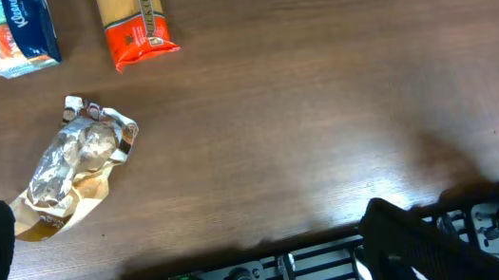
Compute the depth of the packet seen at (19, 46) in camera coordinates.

about 0.357 m

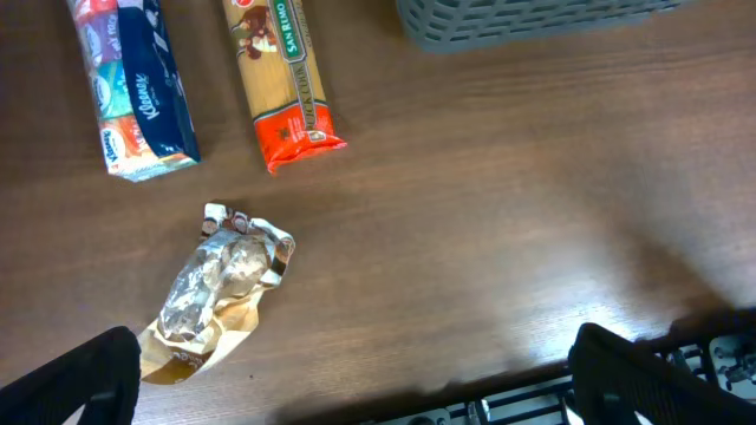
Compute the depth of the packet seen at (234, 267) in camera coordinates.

about 0.364 m

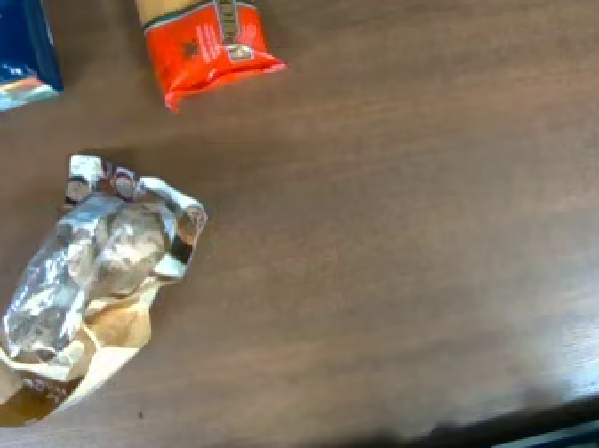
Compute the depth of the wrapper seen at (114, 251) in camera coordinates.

about 0.362 m

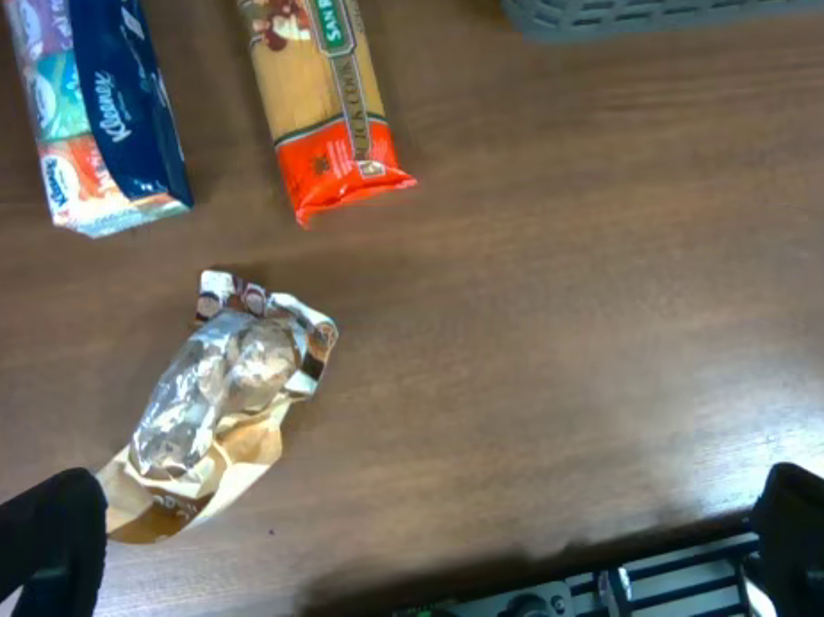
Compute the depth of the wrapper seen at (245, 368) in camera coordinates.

about 0.362 m

